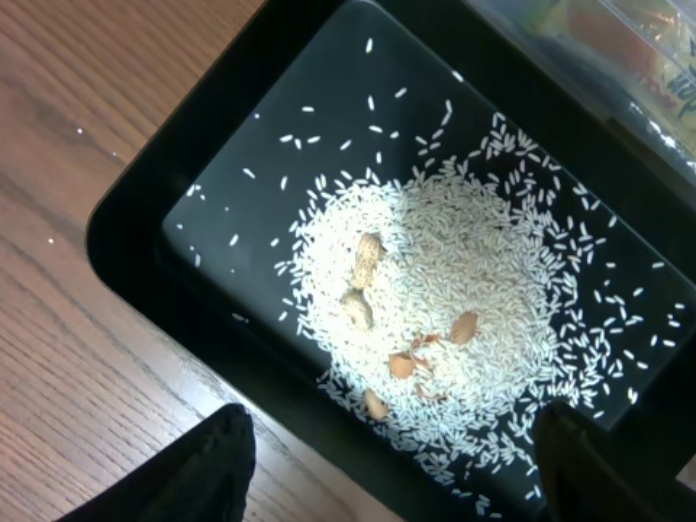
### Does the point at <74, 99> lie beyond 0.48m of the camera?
no

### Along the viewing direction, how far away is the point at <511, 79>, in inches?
8.3in

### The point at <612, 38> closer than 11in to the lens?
yes

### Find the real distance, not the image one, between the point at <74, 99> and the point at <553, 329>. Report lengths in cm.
26.8cm

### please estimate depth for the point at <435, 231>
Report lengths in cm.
23.5cm

